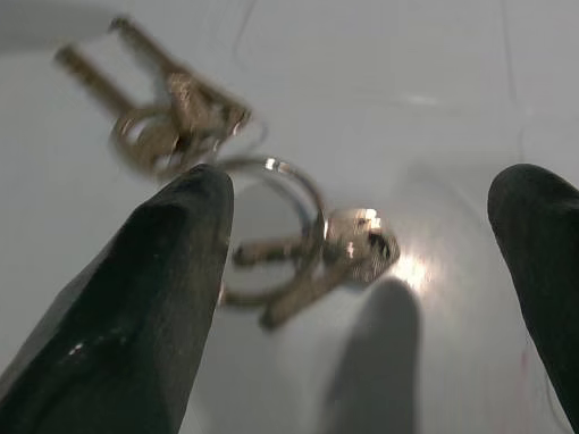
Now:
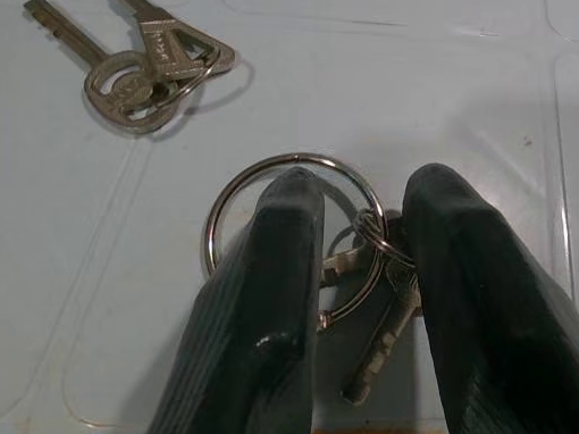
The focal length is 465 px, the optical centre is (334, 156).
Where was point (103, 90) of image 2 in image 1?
[131, 137]
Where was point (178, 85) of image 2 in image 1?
[200, 138]
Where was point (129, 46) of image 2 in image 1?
[154, 98]
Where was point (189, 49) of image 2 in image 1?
[207, 103]
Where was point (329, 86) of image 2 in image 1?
[333, 143]
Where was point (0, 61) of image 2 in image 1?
[31, 107]
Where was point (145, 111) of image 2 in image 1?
[169, 159]
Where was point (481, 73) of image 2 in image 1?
[460, 136]
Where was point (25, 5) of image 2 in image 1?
[55, 55]
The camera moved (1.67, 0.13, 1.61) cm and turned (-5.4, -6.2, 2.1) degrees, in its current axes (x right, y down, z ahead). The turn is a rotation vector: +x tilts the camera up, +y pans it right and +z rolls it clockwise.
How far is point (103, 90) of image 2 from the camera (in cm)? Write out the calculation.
Same point in image 1: (131, 137)
Lens distortion: small
Without the rotation = (131, 137) rotated by (5.4, 6.2, -2.1) degrees = (186, 101)
Disparity in x = 186 − 103 = 83 px
Pixels from centre = 186 − 334 = -148 px
Depth = (focal length × move right − pixels from centre × move ahead) ÷ disparity = (465 × 1.67 − (-148) × 1.61) ÷ 83 = (776.55 − (-238.28)) ÷ 83 = 1014.83 ÷ 83 = 12.2 cm
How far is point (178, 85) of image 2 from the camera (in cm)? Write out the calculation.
Same point in image 1: (200, 138)
Lens distortion: small
Without the rotation = (200, 138) rotated by (5.4, 6.2, -2.1) degrees = (251, 99)
Disparity in x = 251 − 178 = 73 px
Pixels from centre = 251 − 334 = -83 px
Depth = (focal length × move right − pixels from centre × move ahead) ÷ disparity = (465 × 1.67 − (-83) × 1.61) ÷ 73 = (776.55 − (-133.63)) ÷ 73 = 910.18 ÷ 73 = 12.5 cm
